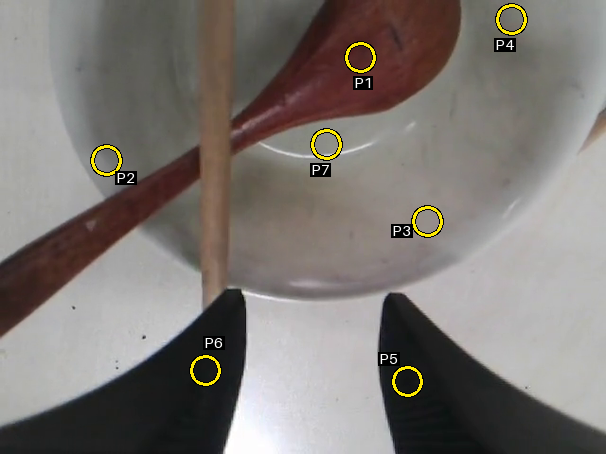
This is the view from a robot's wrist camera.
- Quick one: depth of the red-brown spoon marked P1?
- 118 mm.
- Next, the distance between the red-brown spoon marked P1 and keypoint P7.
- 49 mm.
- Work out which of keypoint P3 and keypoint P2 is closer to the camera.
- Keypoint P2.
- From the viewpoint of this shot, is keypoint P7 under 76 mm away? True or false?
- False.
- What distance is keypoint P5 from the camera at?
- 93 mm.
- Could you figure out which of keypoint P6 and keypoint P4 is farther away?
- Keypoint P4.
